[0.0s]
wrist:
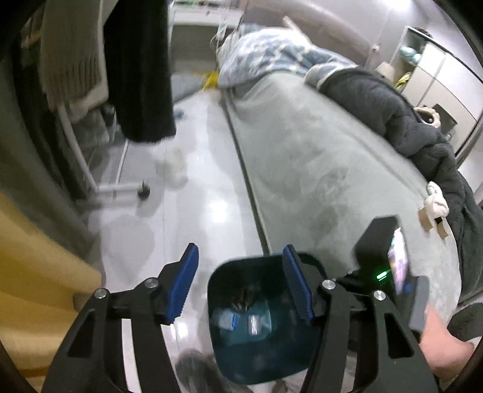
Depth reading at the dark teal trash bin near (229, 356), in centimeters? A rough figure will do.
As far as I can tell, the dark teal trash bin near (229, 356) is 38 cm from the camera.
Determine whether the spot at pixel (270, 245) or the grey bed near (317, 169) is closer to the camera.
Between the spot at pixel (270, 245) and the grey bed near (317, 169), the one closer to the camera is the grey bed near (317, 169).
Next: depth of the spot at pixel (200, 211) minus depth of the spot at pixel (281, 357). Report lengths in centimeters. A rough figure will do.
Subtracting the depth of the spot at pixel (281, 357) from that of the spot at pixel (200, 211) gives 28 cm.
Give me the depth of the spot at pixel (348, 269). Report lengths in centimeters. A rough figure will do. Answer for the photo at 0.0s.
The spot at pixel (348, 269) has a depth from the camera of 26 cm.
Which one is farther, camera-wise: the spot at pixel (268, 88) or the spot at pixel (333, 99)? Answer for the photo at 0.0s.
When the spot at pixel (268, 88) and the spot at pixel (333, 99) are compared by camera distance, the farther is the spot at pixel (268, 88).
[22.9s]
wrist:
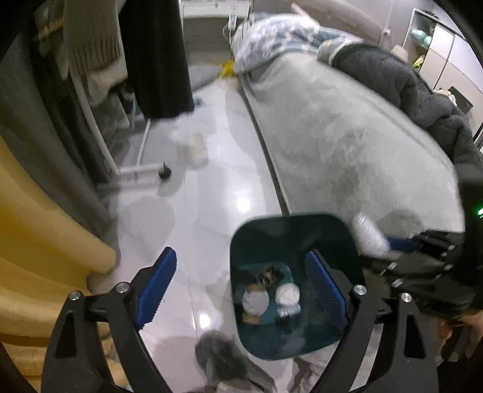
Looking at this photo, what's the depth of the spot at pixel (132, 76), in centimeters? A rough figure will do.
The distance from the camera to the spot at pixel (132, 76) is 29 cm.
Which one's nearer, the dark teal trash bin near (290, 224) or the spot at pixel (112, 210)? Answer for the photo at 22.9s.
Between the dark teal trash bin near (290, 224) and the spot at pixel (112, 210), the one more in the foreground is the dark teal trash bin near (290, 224).
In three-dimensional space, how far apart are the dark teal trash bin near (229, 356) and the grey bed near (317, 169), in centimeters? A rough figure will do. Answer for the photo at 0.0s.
The Euclidean distance from the dark teal trash bin near (229, 356) to the grey bed near (317, 169) measures 53 cm.
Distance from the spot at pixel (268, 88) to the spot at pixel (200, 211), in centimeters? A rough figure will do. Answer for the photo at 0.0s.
The vector from the spot at pixel (200, 211) to the spot at pixel (268, 88) has a length of 49 cm.
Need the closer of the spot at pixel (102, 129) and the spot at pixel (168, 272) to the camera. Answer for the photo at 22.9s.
Looking at the spot at pixel (102, 129) and the spot at pixel (168, 272), the camera sits closer to the spot at pixel (168, 272).
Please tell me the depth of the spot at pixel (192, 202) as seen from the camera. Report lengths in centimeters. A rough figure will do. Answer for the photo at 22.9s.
The scene depth at the spot at pixel (192, 202) is 62 cm.
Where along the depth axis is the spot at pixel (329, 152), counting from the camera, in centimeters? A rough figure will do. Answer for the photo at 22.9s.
The image puts the spot at pixel (329, 152) at a depth of 33 cm.
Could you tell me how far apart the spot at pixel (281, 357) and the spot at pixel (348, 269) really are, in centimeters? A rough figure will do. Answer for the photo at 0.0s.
The distance of the spot at pixel (281, 357) from the spot at pixel (348, 269) is about 35 cm.
